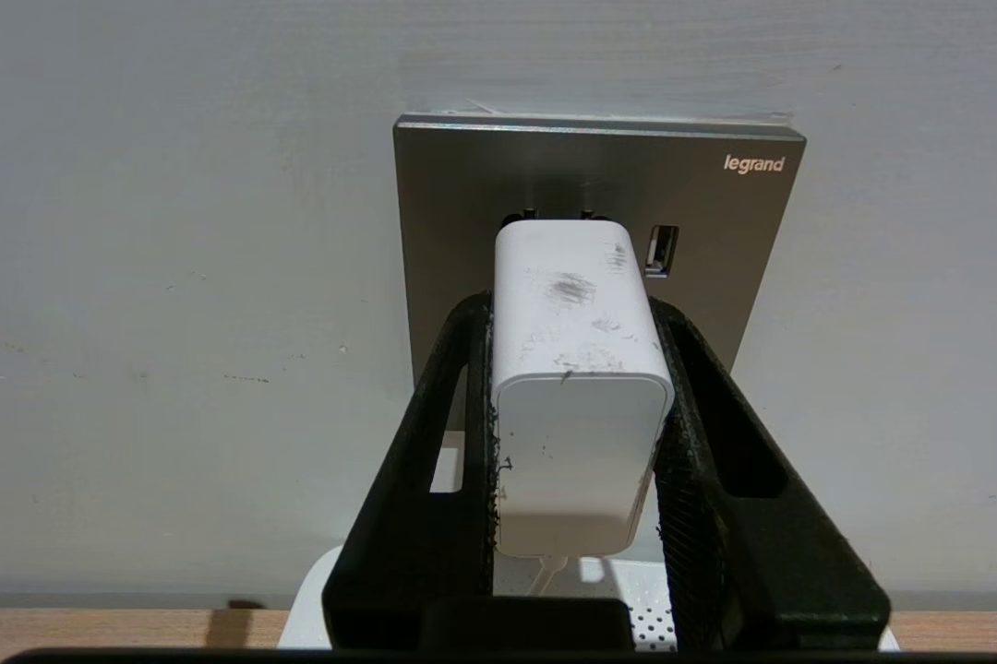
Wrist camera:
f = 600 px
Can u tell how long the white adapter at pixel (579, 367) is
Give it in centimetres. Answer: 6.9 cm
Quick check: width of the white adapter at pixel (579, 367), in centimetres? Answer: 2.9 cm
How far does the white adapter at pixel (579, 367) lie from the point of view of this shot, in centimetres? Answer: 9.5 cm
